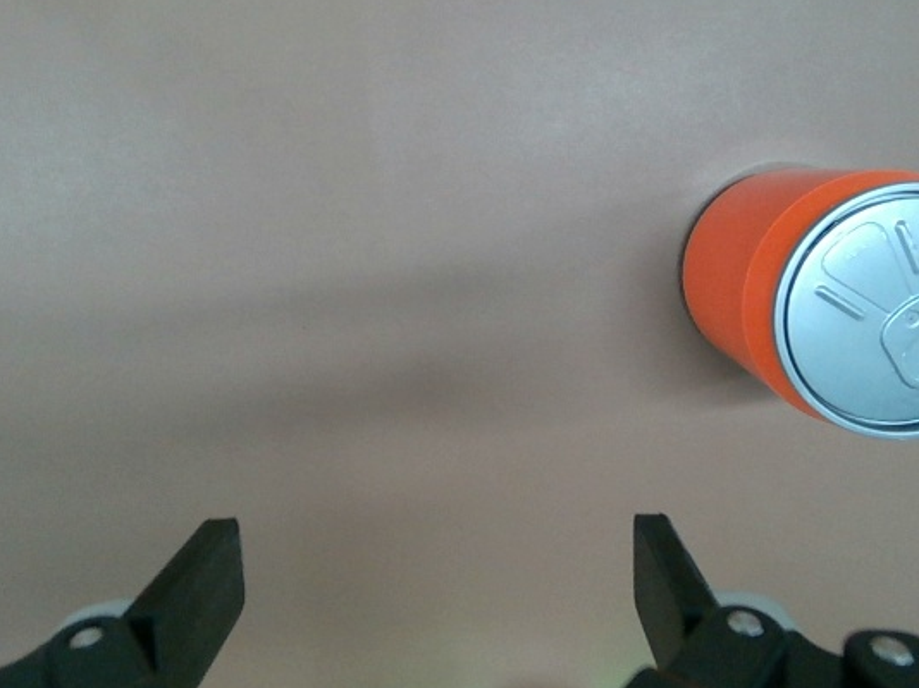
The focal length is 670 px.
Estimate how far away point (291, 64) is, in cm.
60.0
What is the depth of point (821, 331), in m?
0.419
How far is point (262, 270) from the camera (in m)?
0.633
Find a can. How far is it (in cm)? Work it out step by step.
Pixel: (866, 289)
Opposite edges: (853, 428), (858, 170)
Apparent size = √((858 - 853)² + (428 - 170)²) = 258 px
Real size ≈ 16.9 cm
Distance from the camera = focal length × real size / apparent size = 670 × 16.9 / 258 = 43.9 cm
